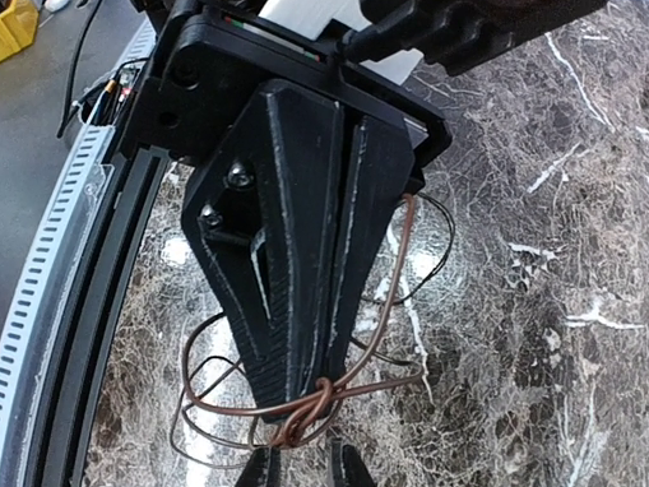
Where along the depth axis is point (292, 100), counting from the camera (centimetres)? 10.1 centimetres
I'd like the distance from the camera to point (262, 165). In centimetres, please. 10.2 centimetres
What's the z-distance of point (554, 193) from the camera (centimetres)? 33.1 centimetres
Camera distance of point (241, 89) (centimetres)? 10.6 centimetres
What distance separates point (500, 436) from the camera (centimetres)? 25.5 centimetres
What distance separates point (500, 436) from point (262, 165) (centimetres)? 24.9 centimetres
Compute the depth of point (240, 188) in camera coordinates. In centimetres, please. 11.6 centimetres
Distance between point (554, 193) and point (240, 188) please
In centimetres, please. 30.6 centimetres
